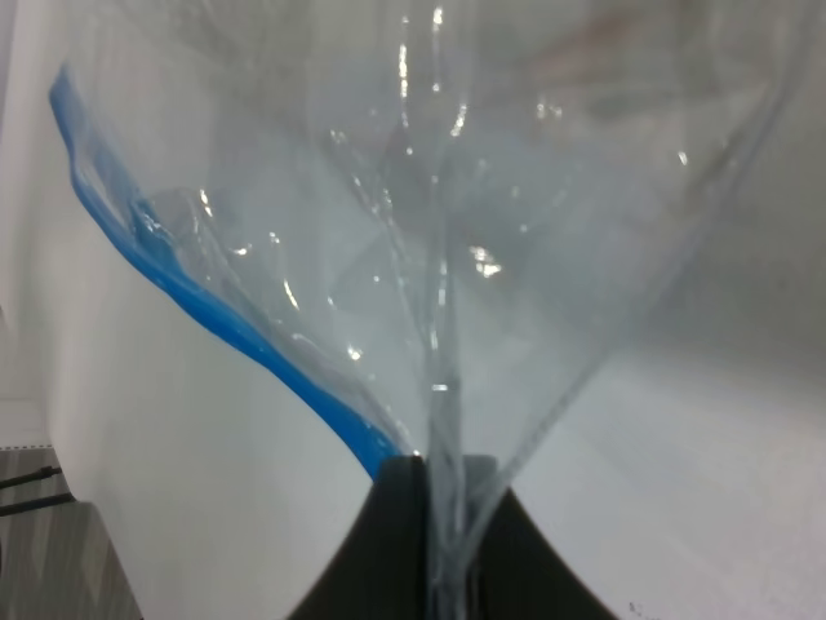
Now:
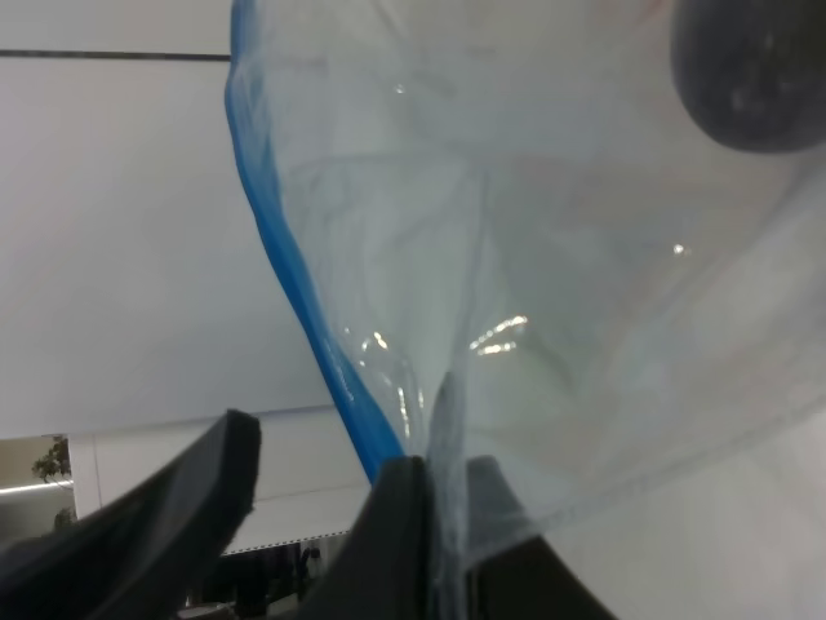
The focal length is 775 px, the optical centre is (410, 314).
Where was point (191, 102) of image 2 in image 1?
out of view
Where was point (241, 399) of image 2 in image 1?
out of view
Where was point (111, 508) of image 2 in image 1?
on the gripper
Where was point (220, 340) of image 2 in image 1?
out of view
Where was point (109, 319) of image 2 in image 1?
out of view
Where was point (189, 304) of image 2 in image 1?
out of view
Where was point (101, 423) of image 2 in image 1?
out of view
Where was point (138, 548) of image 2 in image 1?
on the gripper
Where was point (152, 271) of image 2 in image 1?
out of view
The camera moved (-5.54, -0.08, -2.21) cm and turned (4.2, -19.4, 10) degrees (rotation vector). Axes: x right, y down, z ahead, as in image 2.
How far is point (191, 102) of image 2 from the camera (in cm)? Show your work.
Same point in image 1: out of view, so can't triangulate
Depth by eye ≈ 72.8 cm
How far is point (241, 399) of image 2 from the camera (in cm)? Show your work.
Same point in image 1: out of view, so can't triangulate
Depth by eye ≈ 92.6 cm
